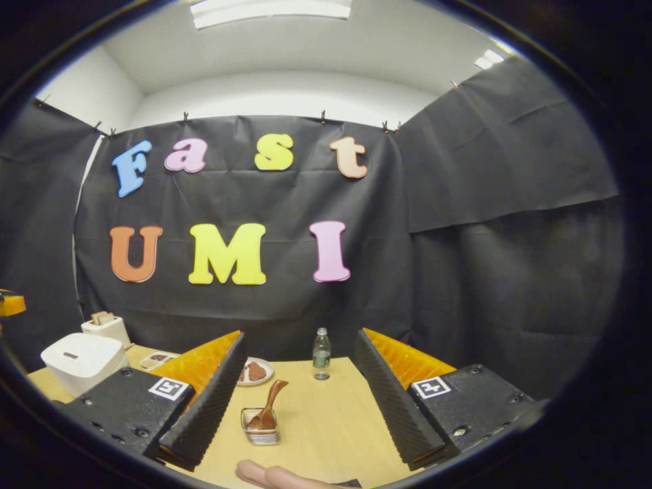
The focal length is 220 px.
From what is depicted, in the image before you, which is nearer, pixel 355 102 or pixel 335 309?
pixel 335 309

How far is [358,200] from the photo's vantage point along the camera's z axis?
1005 mm

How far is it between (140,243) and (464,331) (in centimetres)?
145.6

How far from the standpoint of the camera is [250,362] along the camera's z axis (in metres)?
0.698

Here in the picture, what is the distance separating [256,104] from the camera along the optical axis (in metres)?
0.968

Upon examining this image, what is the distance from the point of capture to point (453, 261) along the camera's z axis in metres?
0.792

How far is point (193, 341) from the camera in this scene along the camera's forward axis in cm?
76.4

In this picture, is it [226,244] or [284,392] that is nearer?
[284,392]

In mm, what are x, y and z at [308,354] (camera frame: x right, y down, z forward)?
(-65, 574, 899)

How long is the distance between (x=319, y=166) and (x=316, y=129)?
26.7 centimetres

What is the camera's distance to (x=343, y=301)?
0.966 metres

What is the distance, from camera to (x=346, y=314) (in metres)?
0.969

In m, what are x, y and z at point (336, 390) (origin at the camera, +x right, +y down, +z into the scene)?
(0.052, 0.525, 0.556)

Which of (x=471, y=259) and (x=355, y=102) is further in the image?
(x=355, y=102)

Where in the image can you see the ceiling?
(284, 48)

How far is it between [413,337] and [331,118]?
4.583 ft

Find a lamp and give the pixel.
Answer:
(270, 9)

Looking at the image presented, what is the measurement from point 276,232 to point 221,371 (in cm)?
88.1

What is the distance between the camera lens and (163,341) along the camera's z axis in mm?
709
